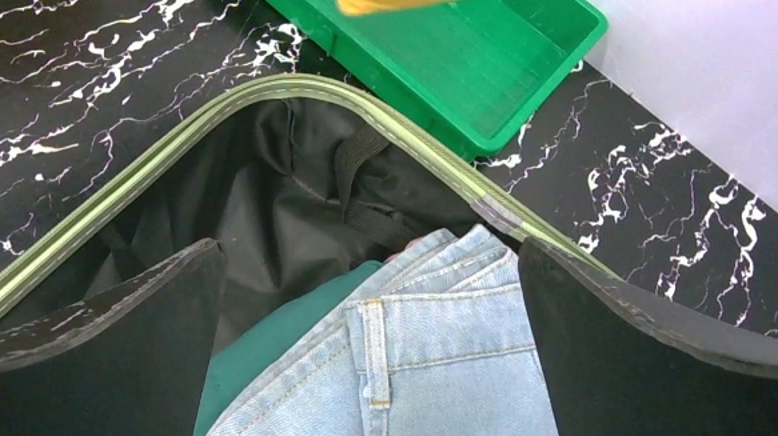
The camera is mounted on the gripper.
Suppose the teal garment at pixel (268,339) gets bumped rightward in the photo. Does that move it toward the centre?
yes
Suppose the photo fades out column by column, beginning on the right. Is the teal garment at pixel (268,339) gone before the middle of the picture?
no
